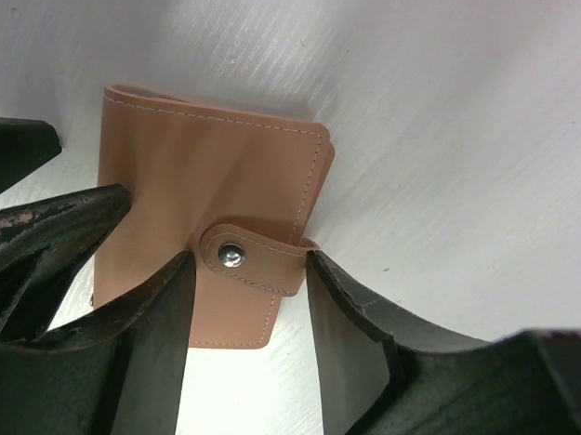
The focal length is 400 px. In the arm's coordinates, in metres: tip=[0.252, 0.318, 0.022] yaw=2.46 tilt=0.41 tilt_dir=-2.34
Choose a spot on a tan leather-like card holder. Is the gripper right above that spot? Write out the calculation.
Tan leather-like card holder: pixel (221, 169)
Going straight down, the gripper lands at: (249, 258)
Offset right in the image: about -0.009 m
Offset up in the image: about 0.036 m
Image right, in the arm's axes = (cos(yaw), sin(yaw)) = (cos(2.46), sin(2.46)) = (-0.777, 0.630)
Image up, in the arm's axes = (-sin(yaw), cos(yaw)) = (-0.630, -0.777)
Move = offset right * image right + offset up * image up = -0.009 * (-0.777, 0.630) + 0.036 * (-0.630, -0.777) = (-0.016, -0.034) m
Target = tip + move = (0.252, 0.318) + (-0.016, -0.034) = (0.236, 0.284) m
Distance to move = sqrt((-0.016)^2 + (-0.034)^2) = 0.038 m
Lined up (within 0.02 m)? 0.038 >= 0.02, so no
